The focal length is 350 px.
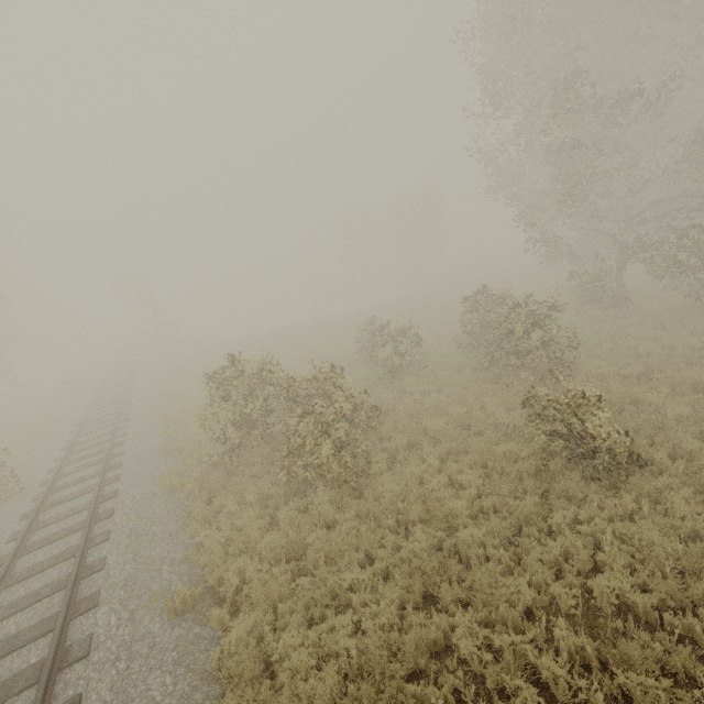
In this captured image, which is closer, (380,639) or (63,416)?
(380,639)

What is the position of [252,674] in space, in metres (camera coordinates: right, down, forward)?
(-1.46, 4.75, 5.18)

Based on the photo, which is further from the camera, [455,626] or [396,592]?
[396,592]

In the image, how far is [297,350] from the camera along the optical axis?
23578 mm

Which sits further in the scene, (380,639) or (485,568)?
(485,568)

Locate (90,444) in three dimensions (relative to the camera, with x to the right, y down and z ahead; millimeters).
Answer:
(-10547, 3753, 14211)

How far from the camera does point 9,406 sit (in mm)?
25844

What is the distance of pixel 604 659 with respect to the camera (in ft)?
15.6

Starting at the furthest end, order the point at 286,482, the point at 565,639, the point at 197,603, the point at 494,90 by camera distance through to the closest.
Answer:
1. the point at 494,90
2. the point at 286,482
3. the point at 197,603
4. the point at 565,639

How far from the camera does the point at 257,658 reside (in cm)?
555

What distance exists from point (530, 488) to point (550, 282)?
78.6ft

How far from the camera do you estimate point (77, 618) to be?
252 inches

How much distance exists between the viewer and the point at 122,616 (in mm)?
6340

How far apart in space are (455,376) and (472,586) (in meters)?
8.23

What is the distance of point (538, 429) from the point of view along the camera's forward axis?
7695mm

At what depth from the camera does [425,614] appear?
5879 millimetres

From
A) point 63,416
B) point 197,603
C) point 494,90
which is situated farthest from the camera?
point 63,416

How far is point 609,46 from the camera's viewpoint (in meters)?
17.0

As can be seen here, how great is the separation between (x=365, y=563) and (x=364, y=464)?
2.99 m

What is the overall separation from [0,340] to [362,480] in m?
32.2

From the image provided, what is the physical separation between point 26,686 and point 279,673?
3.89 meters

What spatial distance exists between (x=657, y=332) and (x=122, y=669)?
1822 centimetres
